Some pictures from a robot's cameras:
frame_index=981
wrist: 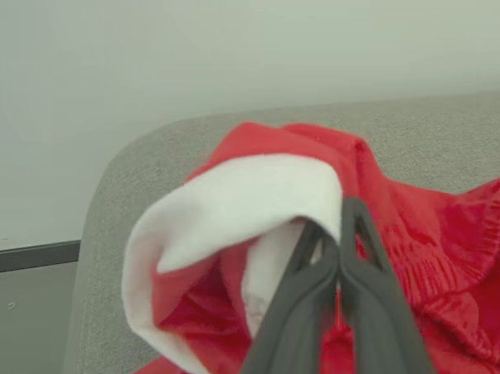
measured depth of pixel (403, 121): 25.8 cm.
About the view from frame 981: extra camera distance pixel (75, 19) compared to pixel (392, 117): 14.5 cm.
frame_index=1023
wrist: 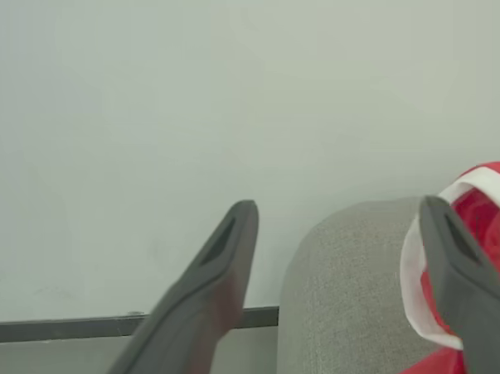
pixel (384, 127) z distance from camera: 47.7 cm.
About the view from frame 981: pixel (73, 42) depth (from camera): 42.4 cm.
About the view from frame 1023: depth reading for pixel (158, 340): 7.2 cm.
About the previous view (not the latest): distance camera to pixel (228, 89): 47.2 cm.
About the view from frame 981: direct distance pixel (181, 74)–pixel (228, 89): 5.2 cm.
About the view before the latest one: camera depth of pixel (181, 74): 45.6 cm.
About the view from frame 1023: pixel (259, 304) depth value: 67.4 cm.
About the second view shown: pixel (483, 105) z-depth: 44.8 cm.
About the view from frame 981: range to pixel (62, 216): 62.9 cm.
